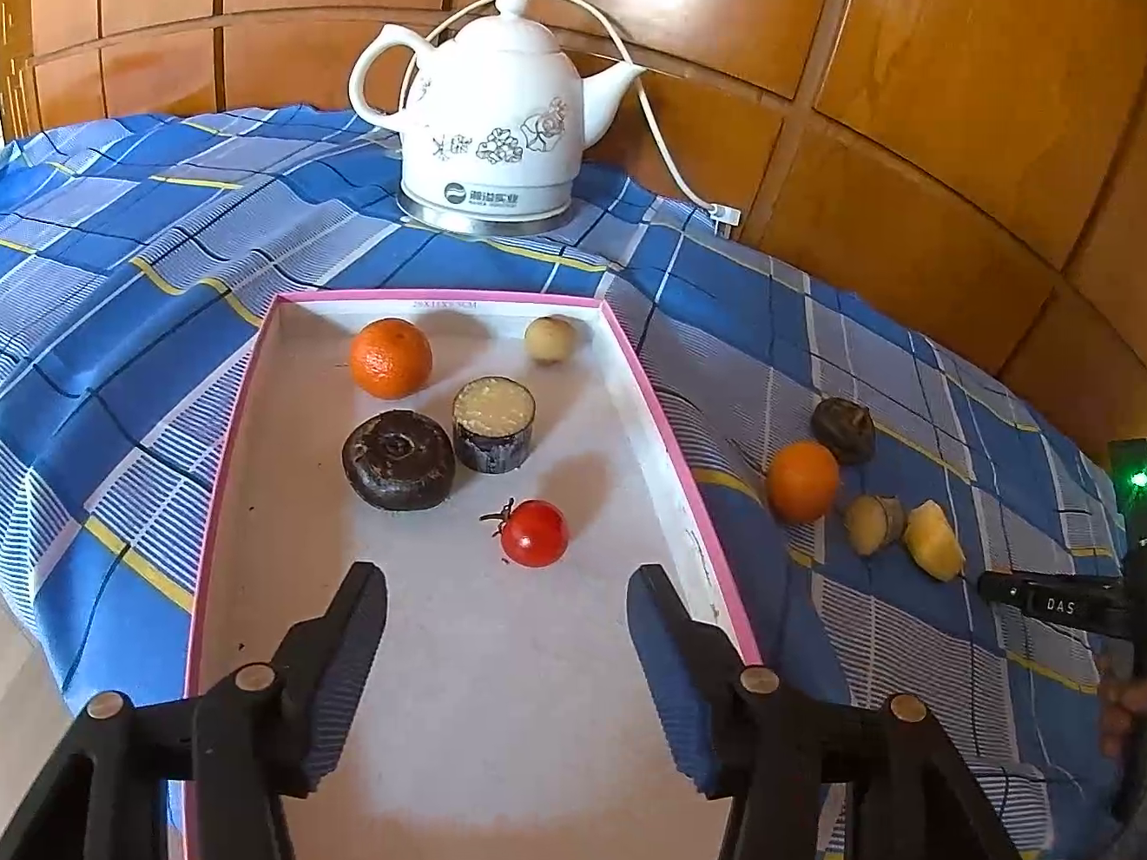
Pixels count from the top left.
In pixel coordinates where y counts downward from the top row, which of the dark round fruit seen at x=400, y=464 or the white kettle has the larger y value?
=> The dark round fruit
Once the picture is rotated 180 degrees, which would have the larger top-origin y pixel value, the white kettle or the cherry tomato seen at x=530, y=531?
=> The white kettle
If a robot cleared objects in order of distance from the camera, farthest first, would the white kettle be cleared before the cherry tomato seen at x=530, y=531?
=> Yes
